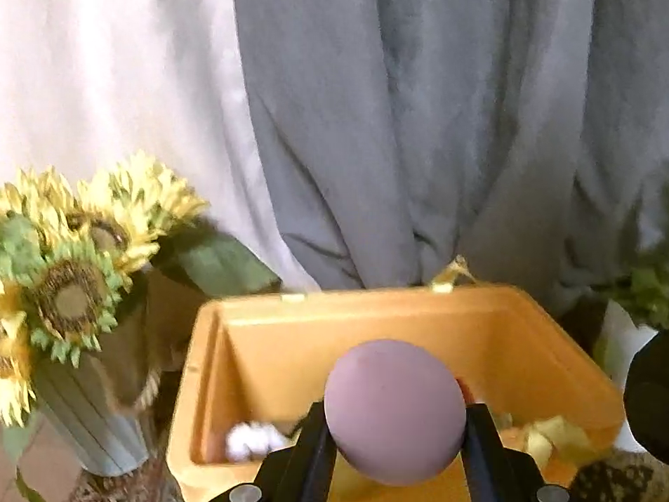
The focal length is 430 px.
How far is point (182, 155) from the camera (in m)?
0.343
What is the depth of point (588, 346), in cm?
52.9
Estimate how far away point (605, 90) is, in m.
0.394
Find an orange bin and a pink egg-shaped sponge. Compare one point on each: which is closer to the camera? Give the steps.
Orange bin: at (264, 356), depth ≈ 36.5 cm
Pink egg-shaped sponge: at (393, 400), depth ≈ 10.3 cm
Compare the depths: 10.3 < 36.5
Answer: pink egg-shaped sponge
